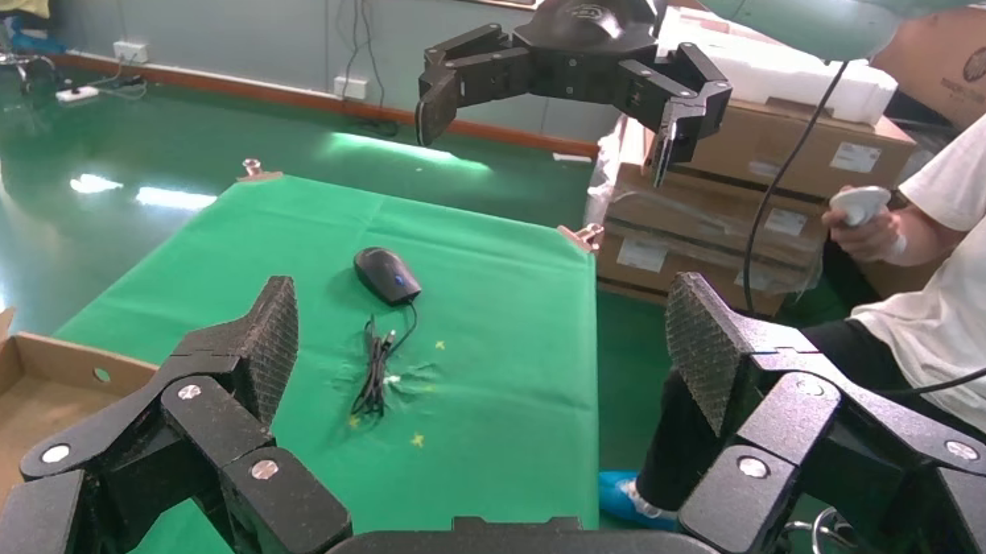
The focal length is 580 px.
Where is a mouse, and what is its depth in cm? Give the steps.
Location: (387, 276)
Endpoints: (370, 289), (403, 261)
Span in pixels = √((403 − 370)² + (289 − 261)²) = 43 px
Actual span ≈ 5.9 cm
Distance from the camera = focal length × actual span ÷ span in pixels = 580 × 5.9 ÷ 43 = 79.6 cm
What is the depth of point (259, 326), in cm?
12.9
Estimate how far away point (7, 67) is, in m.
3.008
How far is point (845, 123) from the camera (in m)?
1.539
